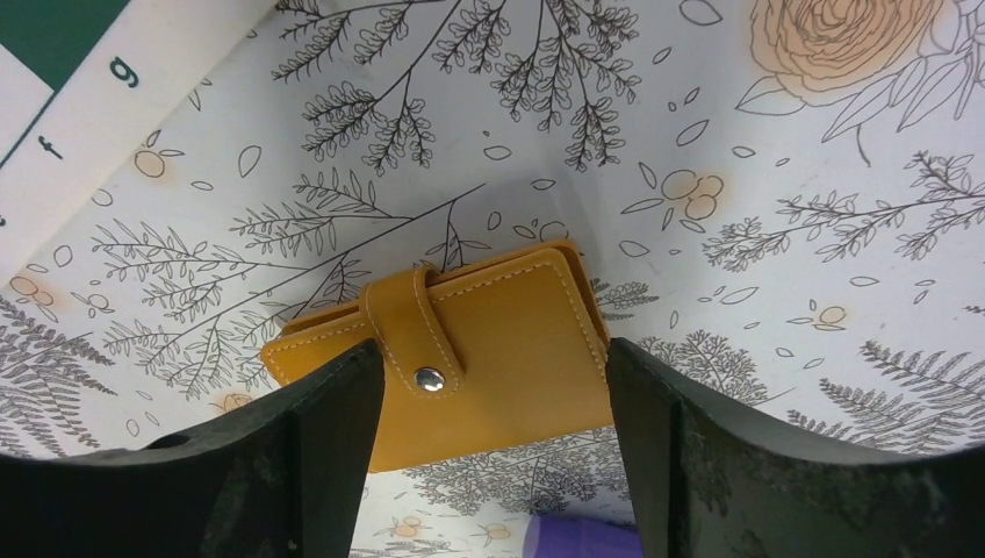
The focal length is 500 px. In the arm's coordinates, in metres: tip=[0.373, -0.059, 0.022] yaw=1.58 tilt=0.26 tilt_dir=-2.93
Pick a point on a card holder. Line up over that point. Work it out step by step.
Card holder: at (490, 334)
Going straight down, the gripper lands at: (494, 342)
Offset right in the image ≈ -0.001 m
Offset up in the image ≈ 0.003 m
Image right, in the arm's axes = (cos(yaw), sin(yaw)) = (cos(1.58), sin(1.58)) = (-0.009, 1.000)
Image up, in the arm's axes = (-sin(yaw), cos(yaw)) = (-1.000, -0.009)
Move = offset right · image right + offset up · image up = -0.001 · (-0.009, 1.000) + 0.003 · (-1.000, -0.009) = (-0.003, -0.001) m
Target = tip + move = (0.373, -0.059) + (-0.003, -0.001) = (0.370, -0.060) m
Length of the move = √((-0.003)² + (-0.001)²) = 0.003 m
Already lined up (within 0.02 m)? 0.003 < 0.02, so yes
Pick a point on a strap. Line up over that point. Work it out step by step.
Strap: at (395, 305)
Going straight down, the gripper lands at: (494, 342)
Offset right in the image ≈ -0.028 m
Offset up in the image ≈ 0.014 m
Image right, in the arm's axes = (cos(yaw), sin(yaw)) = (cos(1.58), sin(1.58)) = (-0.009, 1.000)
Image up, in the arm's axes = (-sin(yaw), cos(yaw)) = (-1.000, -0.009)
Move = offset right · image right + offset up · image up = -0.028 · (-0.009, 1.000) + 0.014 · (-1.000, -0.009) = (-0.014, -0.028) m
Target = tip + move = (0.373, -0.059) + (-0.014, -0.028) = (0.359, -0.087) m
Length of the move = √((-0.014)² + (-0.028)²) = 0.031 m
Already lined up (within 0.02 m)? 0.031 ≥ 0.02, so no
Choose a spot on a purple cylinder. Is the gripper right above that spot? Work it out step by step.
Purple cylinder: at (576, 534)
Going straight down, the gripper lands at: (494, 342)
Offset right in the image ≈ 0.034 m
Offset up in the image ≈ -0.117 m
Image right, in the arm's axes = (cos(yaw), sin(yaw)) = (cos(1.58), sin(1.58)) = (-0.009, 1.000)
Image up, in the arm's axes = (-sin(yaw), cos(yaw)) = (-1.000, -0.009)
Move = offset right · image right + offset up · image up = 0.034 · (-0.009, 1.000) + (-0.117) · (-1.000, -0.009) = (0.117, 0.035) m
Target = tip + move = (0.373, -0.059) + (0.117, 0.035) = (0.490, -0.024) m
Length of the move = √(0.117² + 0.035²) = 0.122 m
Lined up (within 0.02 m)? 0.122 ≥ 0.02, so no
